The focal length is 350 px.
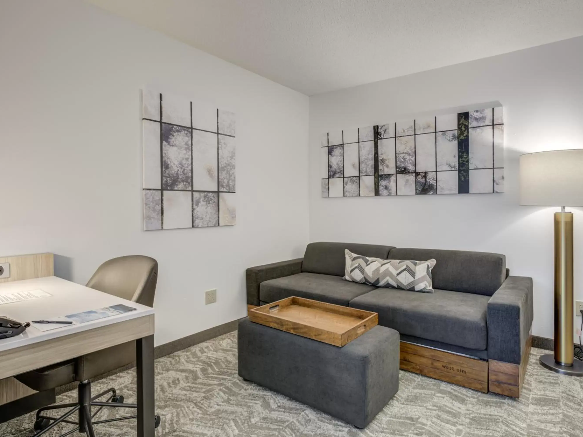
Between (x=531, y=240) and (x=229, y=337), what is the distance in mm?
2741

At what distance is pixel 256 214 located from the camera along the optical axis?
3.62 metres

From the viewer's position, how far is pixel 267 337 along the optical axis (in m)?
2.19

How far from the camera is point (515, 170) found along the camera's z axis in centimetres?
297

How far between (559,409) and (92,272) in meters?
2.97

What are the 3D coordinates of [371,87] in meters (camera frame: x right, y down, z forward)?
(0.86, -1.41, 3.76)

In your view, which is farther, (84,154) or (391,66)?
(391,66)

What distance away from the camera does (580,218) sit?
2706mm

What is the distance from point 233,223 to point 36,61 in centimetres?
183

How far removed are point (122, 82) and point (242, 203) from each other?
1.43 m

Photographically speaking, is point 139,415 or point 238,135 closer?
point 139,415

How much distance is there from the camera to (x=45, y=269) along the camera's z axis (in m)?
2.11

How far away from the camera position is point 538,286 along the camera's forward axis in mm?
2898

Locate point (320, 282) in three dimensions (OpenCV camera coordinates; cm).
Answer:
(27, 59, 327)

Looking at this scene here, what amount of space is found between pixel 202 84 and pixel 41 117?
129 cm

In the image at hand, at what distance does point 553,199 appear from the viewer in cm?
240

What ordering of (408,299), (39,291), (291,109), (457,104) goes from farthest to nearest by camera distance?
(291,109), (457,104), (408,299), (39,291)

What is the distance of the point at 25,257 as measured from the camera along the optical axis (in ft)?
6.69

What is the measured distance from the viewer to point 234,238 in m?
3.38

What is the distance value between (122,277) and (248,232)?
1.59 meters

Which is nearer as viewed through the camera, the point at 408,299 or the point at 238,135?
the point at 408,299

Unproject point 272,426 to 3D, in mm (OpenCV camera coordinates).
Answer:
(-102, 1109, 1885)

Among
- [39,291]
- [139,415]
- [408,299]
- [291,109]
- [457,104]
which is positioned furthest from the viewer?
[291,109]
